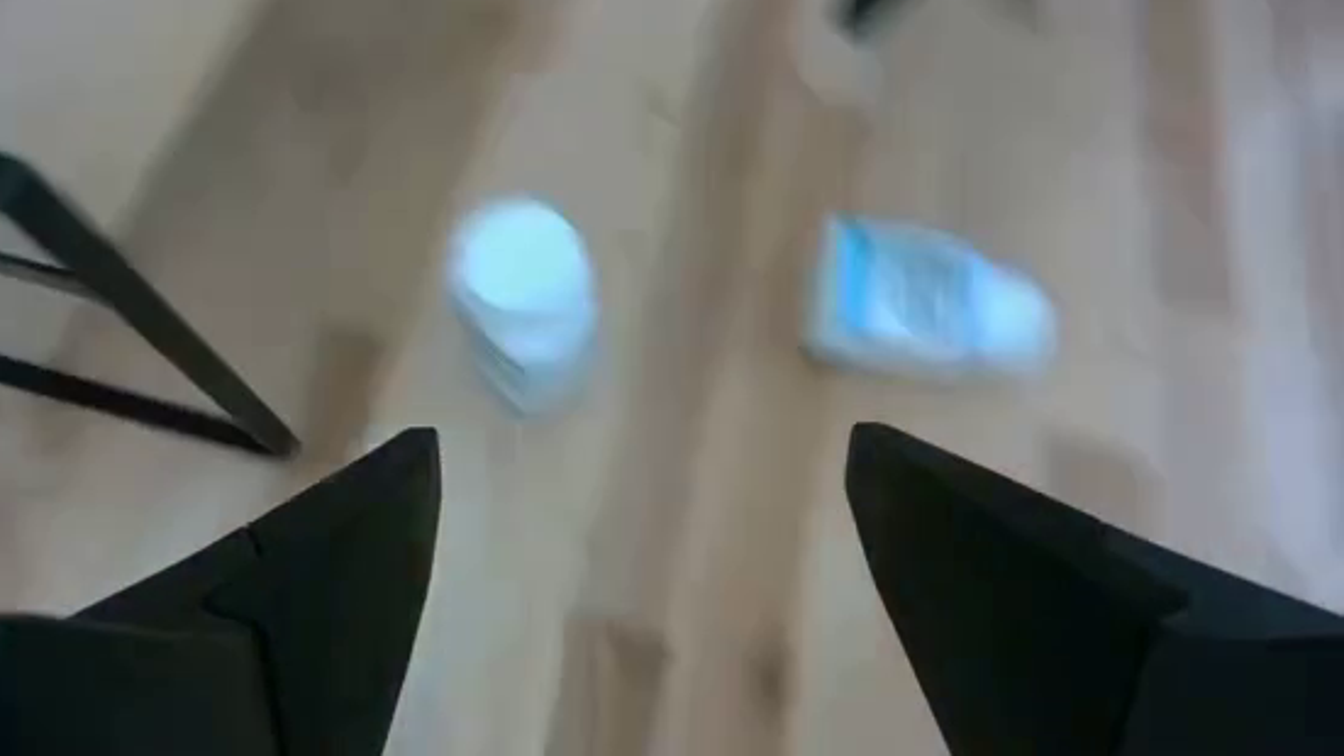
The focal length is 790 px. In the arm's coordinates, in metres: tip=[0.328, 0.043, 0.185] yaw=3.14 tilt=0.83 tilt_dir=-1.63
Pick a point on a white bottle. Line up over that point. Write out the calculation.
White bottle: at (523, 281)
Where the gripper would land: (568, 629)
Error right in the picture ≈ -0.019 m
Error up in the picture ≈ 0.091 m
Picture right, in the arm's axes = (cos(yaw), sin(yaw)) = (cos(3.14), sin(3.14)) = (-1.000, 0.002)
Picture up, in the arm's axes = (-sin(yaw), cos(yaw)) = (-0.002, -1.000)
Move = error right · picture right + error up · picture up = -0.019 · (-1.000, 0.002) + 0.091 · (-0.002, -1.000) = (0.019, -0.091) m
Target = tip + move = (0.328, 0.043) + (0.019, -0.091) = (0.347, -0.048) m
Distance to move = √(0.019² + (-0.091)²) = 0.093 m
Lined up before moving (within 0.02 m)? 0.093 ≥ 0.02, so no
